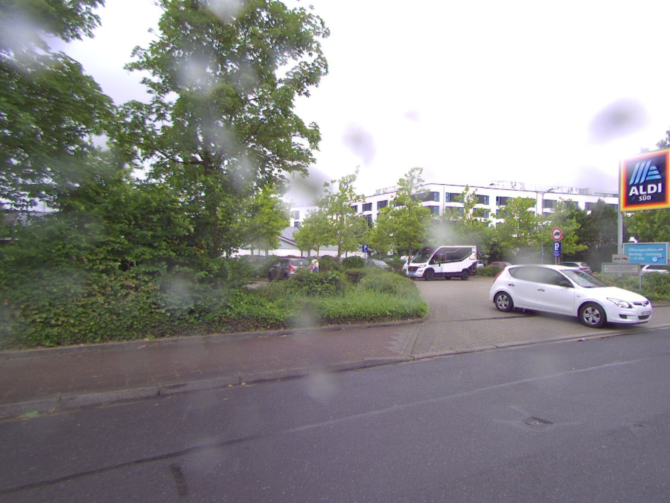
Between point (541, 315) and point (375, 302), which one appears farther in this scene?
point (541, 315)

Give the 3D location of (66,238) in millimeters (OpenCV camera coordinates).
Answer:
(-4430, -214, 7011)

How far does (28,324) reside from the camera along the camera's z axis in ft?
21.4

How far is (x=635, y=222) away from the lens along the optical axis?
1041 inches

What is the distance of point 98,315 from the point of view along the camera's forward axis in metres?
6.93

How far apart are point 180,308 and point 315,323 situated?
8.93 ft

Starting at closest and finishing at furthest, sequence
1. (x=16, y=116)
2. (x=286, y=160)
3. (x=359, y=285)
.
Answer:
1. (x=16, y=116)
2. (x=286, y=160)
3. (x=359, y=285)

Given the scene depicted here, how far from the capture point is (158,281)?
24.6 feet

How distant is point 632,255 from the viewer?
1866cm

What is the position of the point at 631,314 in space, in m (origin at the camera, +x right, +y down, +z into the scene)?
(7.31, 1.50, 10.15)

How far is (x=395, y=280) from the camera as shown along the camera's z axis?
12.1 meters

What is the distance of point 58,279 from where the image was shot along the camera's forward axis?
6.71 meters

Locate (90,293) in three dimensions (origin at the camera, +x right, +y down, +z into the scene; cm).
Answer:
(-410, 69, 711)

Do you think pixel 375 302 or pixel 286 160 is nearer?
pixel 375 302

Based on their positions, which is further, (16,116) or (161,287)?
(161,287)

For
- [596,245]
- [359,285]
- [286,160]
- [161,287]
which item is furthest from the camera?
[596,245]

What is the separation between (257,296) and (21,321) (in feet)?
12.8

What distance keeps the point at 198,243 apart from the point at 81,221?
7.40 ft

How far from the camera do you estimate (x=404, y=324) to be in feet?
31.3

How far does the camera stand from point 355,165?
32.6m

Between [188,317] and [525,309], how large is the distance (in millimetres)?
9744

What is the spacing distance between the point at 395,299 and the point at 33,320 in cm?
729

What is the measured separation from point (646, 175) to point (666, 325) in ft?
35.1
